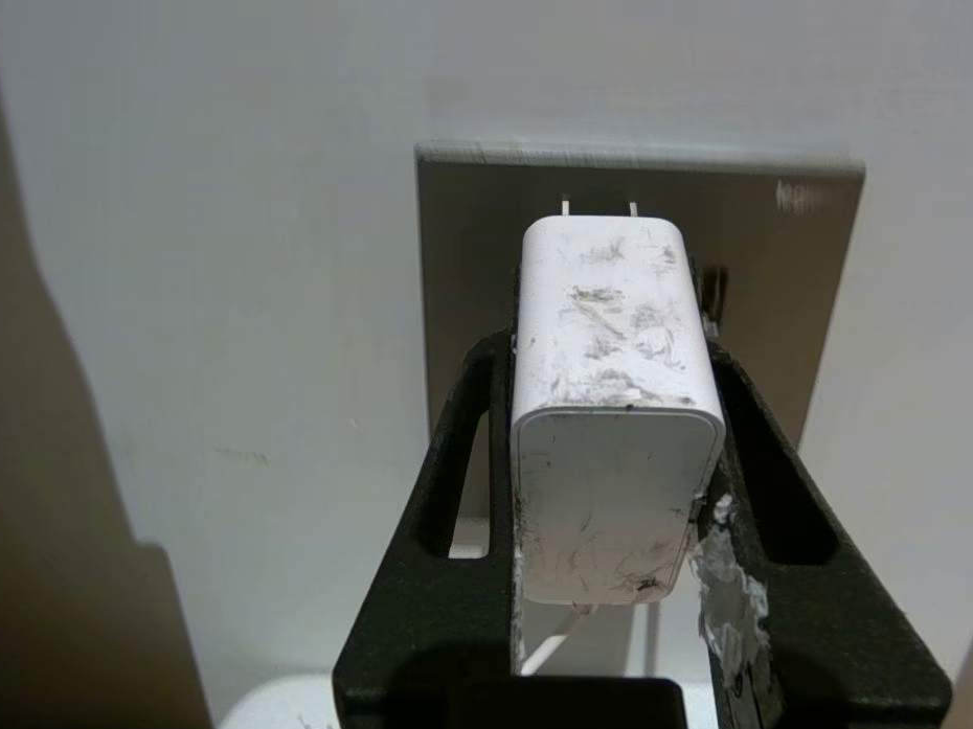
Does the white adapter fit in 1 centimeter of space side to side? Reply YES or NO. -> NO
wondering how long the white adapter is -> 6.7 centimeters
